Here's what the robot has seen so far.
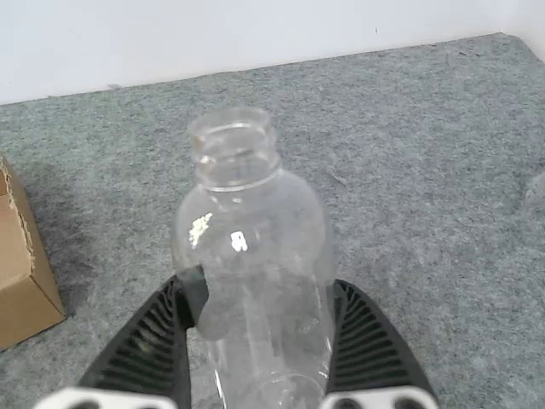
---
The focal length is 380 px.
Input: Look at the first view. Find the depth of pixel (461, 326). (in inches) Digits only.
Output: 10.0
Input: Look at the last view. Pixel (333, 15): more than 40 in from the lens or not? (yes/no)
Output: No.
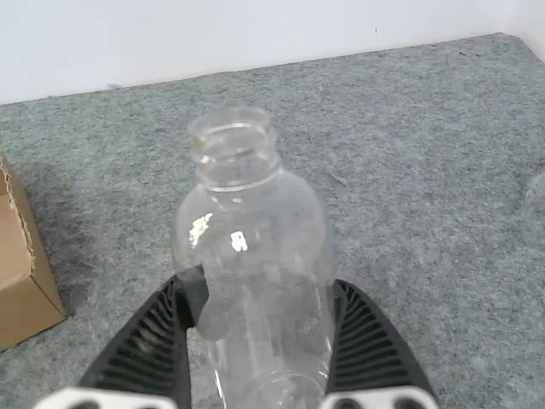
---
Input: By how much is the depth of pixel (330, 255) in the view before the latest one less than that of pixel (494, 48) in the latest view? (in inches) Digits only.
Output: 9.4
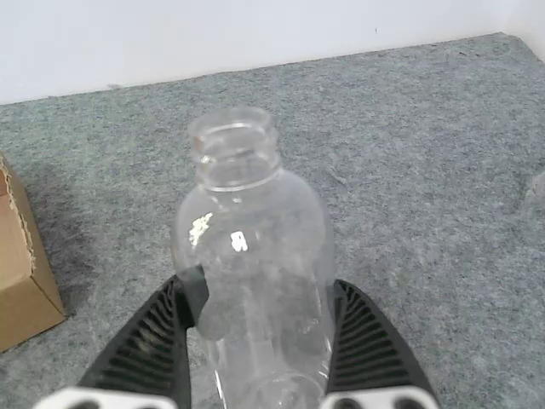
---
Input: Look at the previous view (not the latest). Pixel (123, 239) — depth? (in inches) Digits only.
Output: 11.9
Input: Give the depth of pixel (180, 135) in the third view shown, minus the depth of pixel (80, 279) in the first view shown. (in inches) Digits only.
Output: 4.6
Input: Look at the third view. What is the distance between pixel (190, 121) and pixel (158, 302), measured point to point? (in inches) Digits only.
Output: 13.0
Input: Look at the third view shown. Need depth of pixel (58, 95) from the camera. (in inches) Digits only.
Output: 17.6
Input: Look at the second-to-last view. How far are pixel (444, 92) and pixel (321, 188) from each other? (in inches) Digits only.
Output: 8.8
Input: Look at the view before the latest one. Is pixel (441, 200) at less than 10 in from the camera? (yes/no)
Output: No.
